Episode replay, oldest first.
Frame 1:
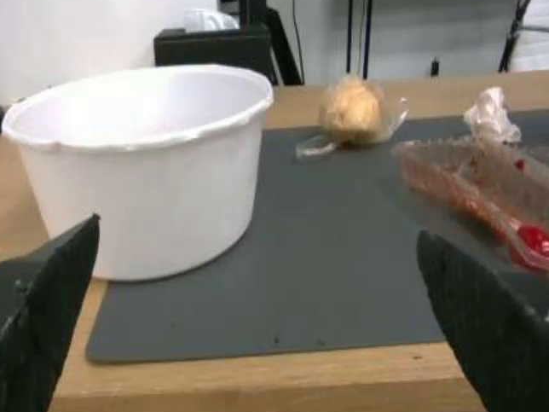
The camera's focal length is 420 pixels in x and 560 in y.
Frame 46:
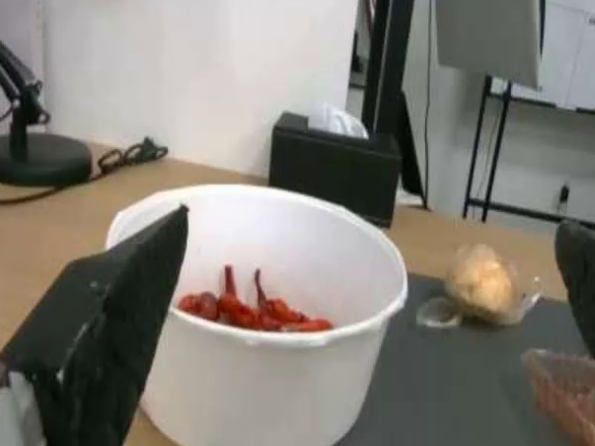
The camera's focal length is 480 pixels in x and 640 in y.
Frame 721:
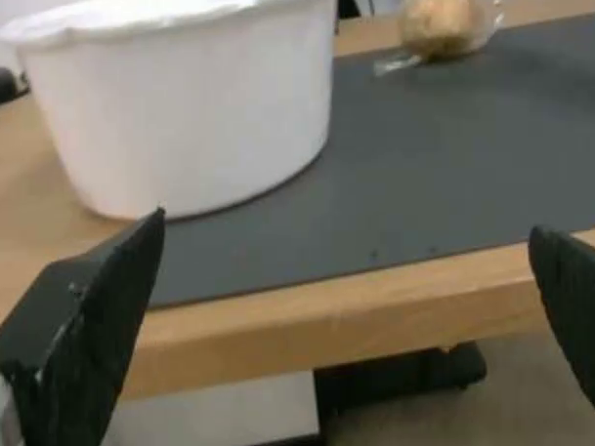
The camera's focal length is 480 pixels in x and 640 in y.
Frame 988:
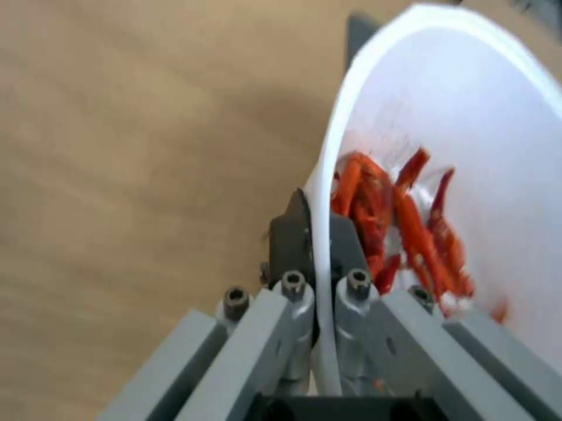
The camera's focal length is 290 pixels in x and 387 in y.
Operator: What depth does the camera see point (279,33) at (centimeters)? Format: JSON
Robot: {"value_cm": 27.5}
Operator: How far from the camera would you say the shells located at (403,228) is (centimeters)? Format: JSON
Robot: {"value_cm": 21.3}
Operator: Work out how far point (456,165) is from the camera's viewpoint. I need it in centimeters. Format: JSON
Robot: {"value_cm": 21.7}
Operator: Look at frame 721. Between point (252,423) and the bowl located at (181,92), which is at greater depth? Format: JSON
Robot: {"value": "point (252,423)"}
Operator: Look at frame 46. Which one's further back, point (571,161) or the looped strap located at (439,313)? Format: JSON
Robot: {"value": "point (571,161)"}
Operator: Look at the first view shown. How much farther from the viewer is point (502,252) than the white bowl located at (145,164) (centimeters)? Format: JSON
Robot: {"value_cm": 8.3}
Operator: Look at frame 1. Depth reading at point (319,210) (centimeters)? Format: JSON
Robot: {"value_cm": 41.0}
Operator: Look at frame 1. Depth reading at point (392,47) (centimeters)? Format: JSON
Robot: {"value_cm": 317.9}
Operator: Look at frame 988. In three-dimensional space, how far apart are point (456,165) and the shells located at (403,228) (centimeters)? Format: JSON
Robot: {"value_cm": 5.6}
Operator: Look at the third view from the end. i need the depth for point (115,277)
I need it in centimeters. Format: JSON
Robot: {"value_cm": 9.5}
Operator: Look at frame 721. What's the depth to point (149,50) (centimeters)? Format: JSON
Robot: {"value_cm": 23.9}
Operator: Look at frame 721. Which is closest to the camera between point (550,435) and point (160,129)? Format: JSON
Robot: {"value": "point (160,129)"}
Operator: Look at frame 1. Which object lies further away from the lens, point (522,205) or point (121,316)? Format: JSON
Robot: {"value": "point (522,205)"}
